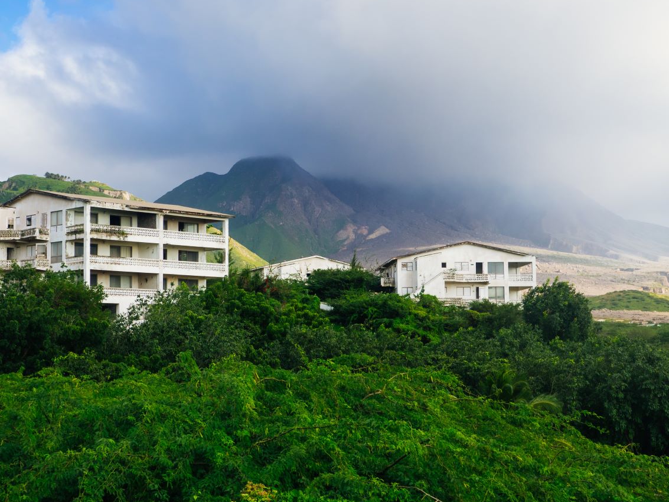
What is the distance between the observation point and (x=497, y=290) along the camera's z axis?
204 feet

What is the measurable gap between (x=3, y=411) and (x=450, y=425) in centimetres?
792

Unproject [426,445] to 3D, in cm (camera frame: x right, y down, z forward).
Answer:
(126, 267, 946)

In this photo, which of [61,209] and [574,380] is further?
[61,209]

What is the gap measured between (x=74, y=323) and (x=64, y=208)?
20.1m

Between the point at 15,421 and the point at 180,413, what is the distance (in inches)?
135

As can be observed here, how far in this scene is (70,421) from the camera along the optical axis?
10.9 meters

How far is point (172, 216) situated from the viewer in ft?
169

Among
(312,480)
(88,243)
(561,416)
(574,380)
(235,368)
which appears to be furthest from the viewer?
(88,243)

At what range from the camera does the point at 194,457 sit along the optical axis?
9.48m

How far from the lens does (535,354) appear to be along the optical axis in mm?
30996

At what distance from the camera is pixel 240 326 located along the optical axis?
33.1m

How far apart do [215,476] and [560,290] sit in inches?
1767

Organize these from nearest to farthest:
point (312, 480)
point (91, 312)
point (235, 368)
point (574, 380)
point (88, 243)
point (312, 480)
point (235, 368)
point (574, 380)
point (91, 312)
point (88, 243)

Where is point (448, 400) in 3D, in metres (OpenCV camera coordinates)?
(2.25, 2.94, 13.64)

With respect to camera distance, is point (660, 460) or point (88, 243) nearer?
point (660, 460)

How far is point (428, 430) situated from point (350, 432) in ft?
5.66

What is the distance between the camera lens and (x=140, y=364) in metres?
27.1

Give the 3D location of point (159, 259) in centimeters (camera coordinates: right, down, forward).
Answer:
(-1226, 61, 4829)

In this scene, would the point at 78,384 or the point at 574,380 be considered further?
the point at 574,380

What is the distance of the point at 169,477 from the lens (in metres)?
8.87

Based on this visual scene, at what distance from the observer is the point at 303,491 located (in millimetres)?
8541

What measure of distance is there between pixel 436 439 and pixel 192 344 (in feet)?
64.3
